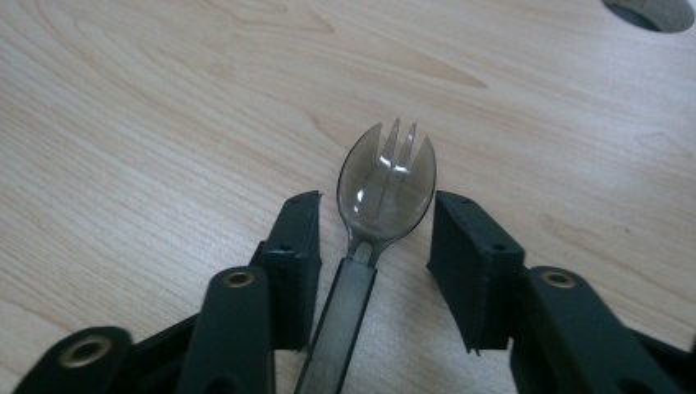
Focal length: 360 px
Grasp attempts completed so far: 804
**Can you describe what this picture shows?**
A translucent grey spork lies on a light wood-grain surface between the two black jaws of a gripper.

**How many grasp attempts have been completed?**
804 grasp attempts

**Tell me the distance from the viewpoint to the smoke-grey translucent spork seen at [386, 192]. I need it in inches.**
4.3in

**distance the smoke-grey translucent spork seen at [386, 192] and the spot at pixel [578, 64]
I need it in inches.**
4.8in

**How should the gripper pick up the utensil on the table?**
Close the jaws gently around its handle so the thin plastic doesn't crack.

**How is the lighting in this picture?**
The lighting is rather dim, with a soft sheen on the tabletop and small bright reflections on the plastic.

